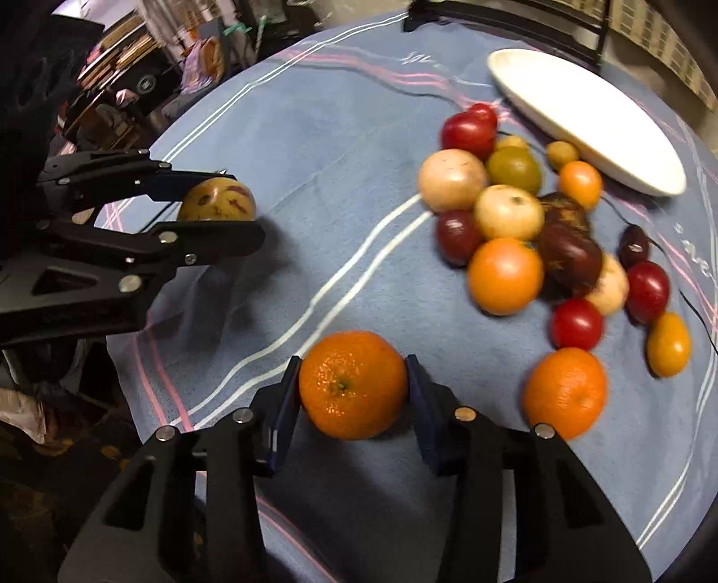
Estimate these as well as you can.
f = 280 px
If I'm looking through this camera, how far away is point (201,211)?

About 11.2 cm.

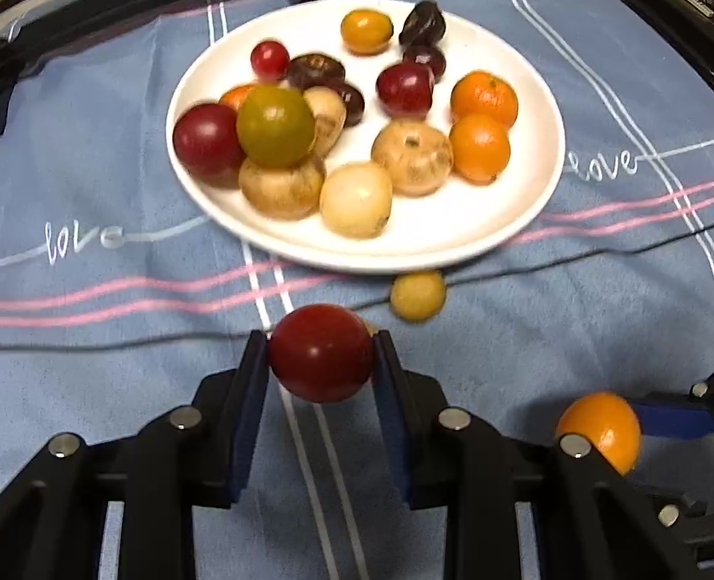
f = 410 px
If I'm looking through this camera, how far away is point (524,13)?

About 31.8 cm.

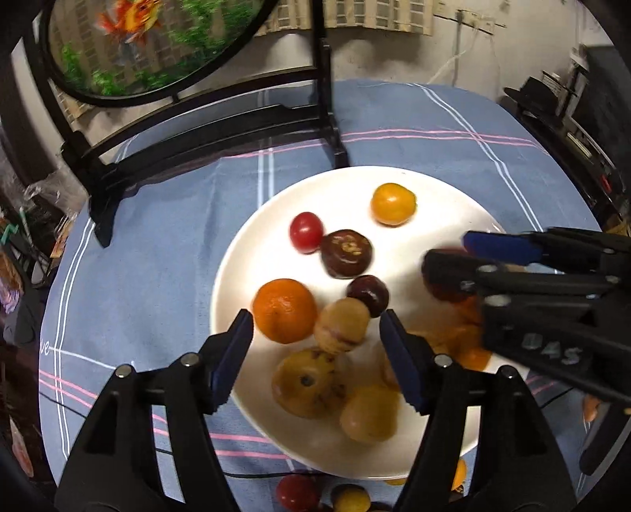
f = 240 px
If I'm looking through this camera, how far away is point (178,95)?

About 19.9 cm.

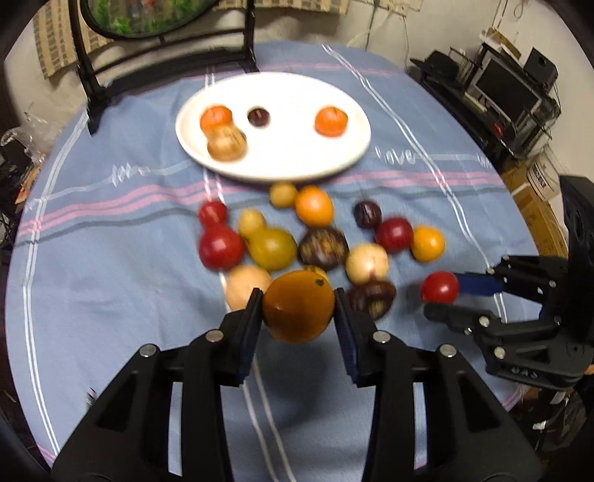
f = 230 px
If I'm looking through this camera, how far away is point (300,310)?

About 9.8 cm.

